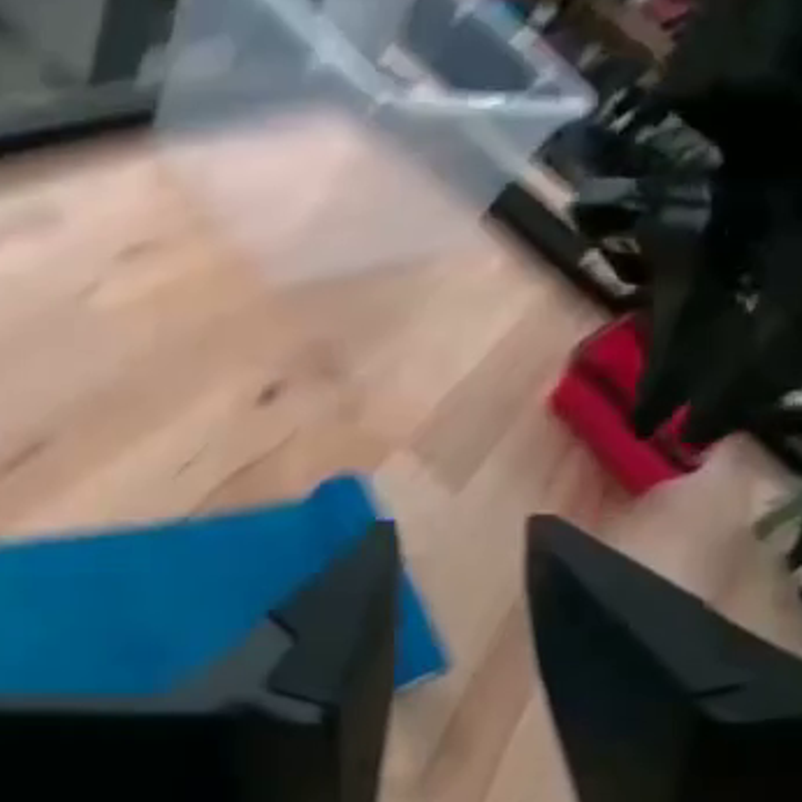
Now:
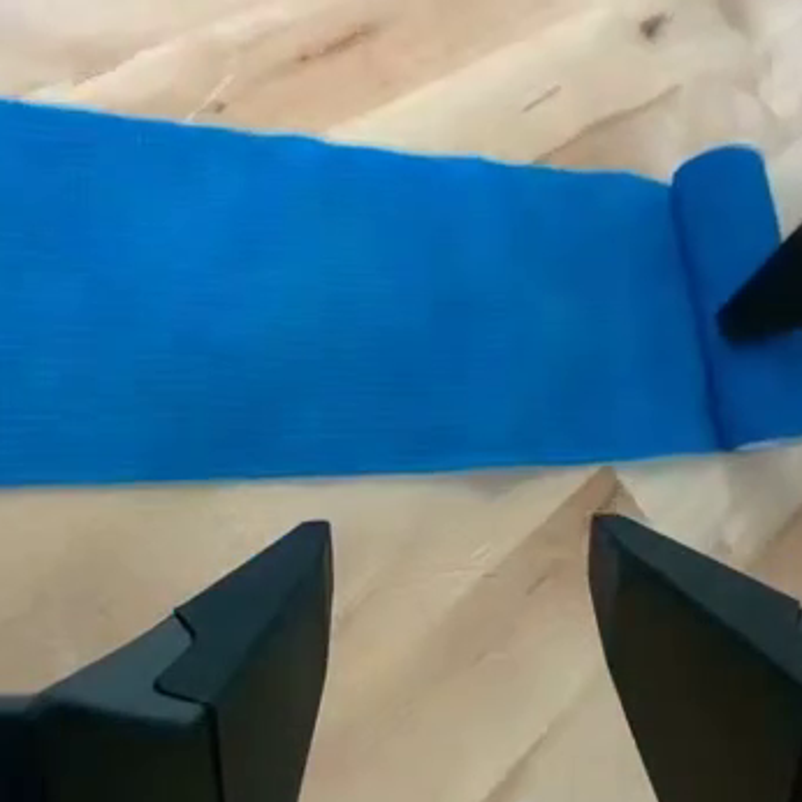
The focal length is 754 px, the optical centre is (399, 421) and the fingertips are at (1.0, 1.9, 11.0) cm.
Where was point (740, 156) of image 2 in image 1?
[340, 480]
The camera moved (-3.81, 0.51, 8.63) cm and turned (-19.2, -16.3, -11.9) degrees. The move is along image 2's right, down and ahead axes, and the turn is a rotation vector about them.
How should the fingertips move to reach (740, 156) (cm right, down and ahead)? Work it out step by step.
Match in image 1: (340, 480)
Lens distortion: small
With the camera's turn undone = (340, 480) rotated by (19.2, 16.3, 11.9) degrees = (575, 231)
Disparity in x = 575 - 740 = -165 px
Pixels from centre = 575 - 399 = 176 px
Depth = (focal length × move right - pixels from centre × move ahead) / disparity = (754 × (-3.81) - 176 × 8.63) / (-165) = (-2872.74 - 1518.88) / (-165) = -4391.62 / (-165) = 26.6 cm
Right of the camera ≈ 12.2 cm
Down from the camera ≈ -9.5 cm
Offset = (right, down, depth) - fingertips = (12.2, -9.5, 26.6) - (1.0, 1.9, 11.0) = (11.2, -11.4, 15.6) cm
Between the fingers? no
